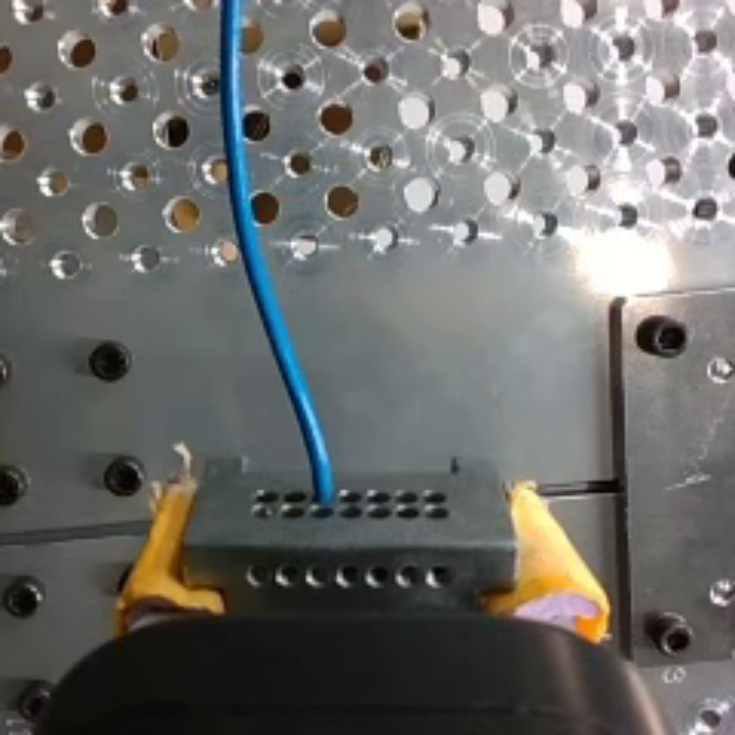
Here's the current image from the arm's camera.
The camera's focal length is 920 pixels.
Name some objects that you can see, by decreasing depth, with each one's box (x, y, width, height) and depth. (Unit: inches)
black socket head screw: [15, 680, 40, 43], 9.9 in
black socket head screw: [646, 612, 49, 46], 9.7 in
black socket head screw: [0, 576, 46, 43], 9.6 in
black socket head screw: [104, 456, 43, 40], 9.4 in
black socket head screw: [89, 343, 43, 40], 9.2 in
black socket head screw: [637, 315, 52, 43], 9.1 in

